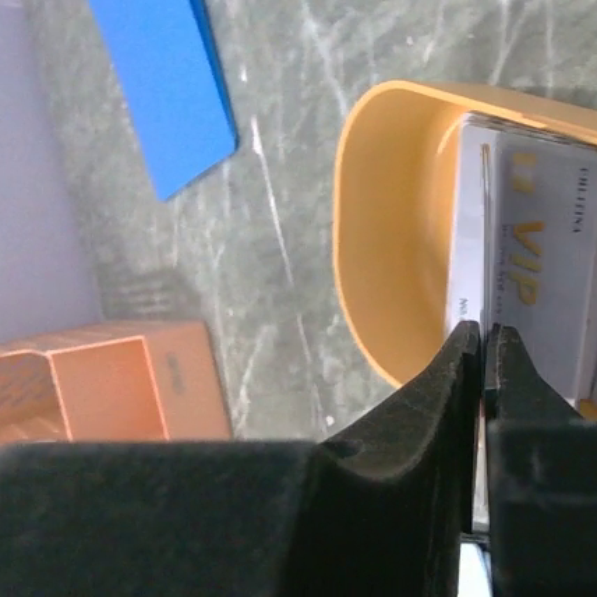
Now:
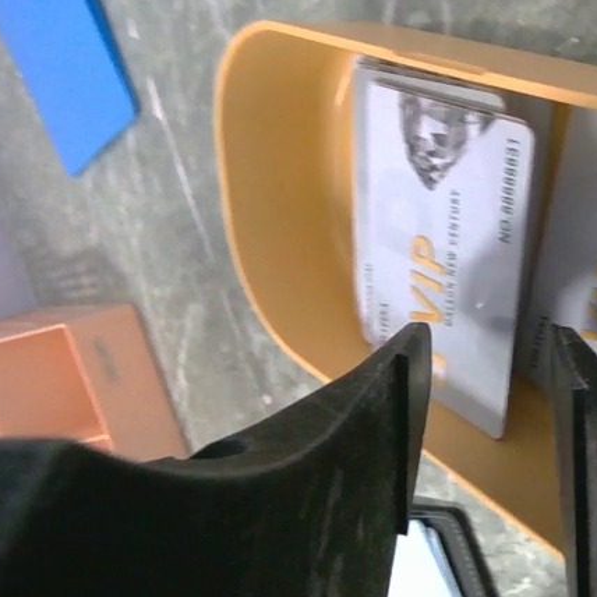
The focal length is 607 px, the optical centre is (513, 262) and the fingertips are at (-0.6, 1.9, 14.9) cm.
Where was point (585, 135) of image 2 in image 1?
out of view
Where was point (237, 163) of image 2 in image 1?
[349, 199]
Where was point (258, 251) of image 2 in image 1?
[358, 279]
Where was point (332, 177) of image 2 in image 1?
[427, 218]
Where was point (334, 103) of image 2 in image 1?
[436, 153]
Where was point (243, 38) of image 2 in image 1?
[374, 93]
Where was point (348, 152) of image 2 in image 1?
[447, 197]
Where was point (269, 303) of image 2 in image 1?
[365, 326]
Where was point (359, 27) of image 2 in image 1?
[476, 88]
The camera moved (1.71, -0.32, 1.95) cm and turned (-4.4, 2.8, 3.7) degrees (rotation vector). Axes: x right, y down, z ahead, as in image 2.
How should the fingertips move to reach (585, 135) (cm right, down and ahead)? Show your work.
In image 1: out of view, so can't triangulate
Depth by eye ≈ 13.9 cm
Right of the camera = (x - centre x) × depth / focal length = (585 - 513) × 13.9 / 607 = 1.6 cm
Down from the camera = (y - centre y) × depth / focal length = (135 - 262) × 13.9 / 607 = -2.9 cm
From the fingertips = (right, down, depth) - fingertips = (1.6, -2.9, 13.9) - (-0.6, 1.9, 14.9) = (2.2, -4.8, -1.0) cm
Between the fingers? no
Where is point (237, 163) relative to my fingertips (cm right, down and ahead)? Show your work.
In image 1: (349, 199)
Lens distortion: small
With the camera's turn undone = (349, 199) rotated by (4.4, -2.8, -3.7) degrees = (309, 162)
Disparity in x = 309 - 237 = 72 px
Pixels from centre = 309 - 513 = -204 px
Depth = (focal length × move right - pixels from centre × move ahead) / disparity = (607 × 1.71 - (-204) × 1.95) / 72 = (1037.97 - (-397.8)) / 72 = 1435.77 / 72 = 19.9 cm
Right of the camera = (x - centre x) × depth / focal length = (237 - 513) × 19.9 / 607 = -9.0 cm
Down from the camera = (y - centre y) × depth / focal length = (163 - 262) × 19.9 / 607 = -3.2 cm
From the fingertips = (right, down, depth) - fingertips = (-9.0, -3.2, 19.9) - (-0.6, 1.9, 14.9) = (-8.4, -5.1, 5.0) cm
Between the fingers? no
